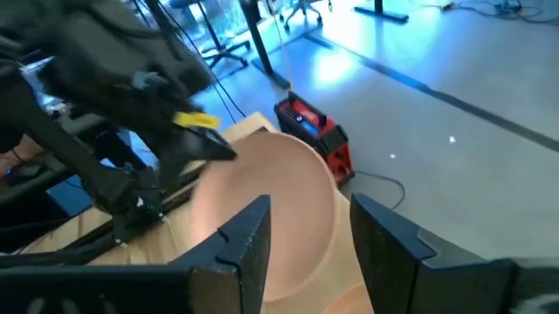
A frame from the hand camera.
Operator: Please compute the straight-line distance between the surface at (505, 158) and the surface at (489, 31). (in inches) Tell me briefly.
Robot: roughly 54.7 inches
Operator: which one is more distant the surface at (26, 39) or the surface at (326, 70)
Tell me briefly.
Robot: The surface at (326, 70) is further.
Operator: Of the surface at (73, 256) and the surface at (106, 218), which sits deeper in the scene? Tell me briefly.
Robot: The surface at (106, 218) is the more distant one.
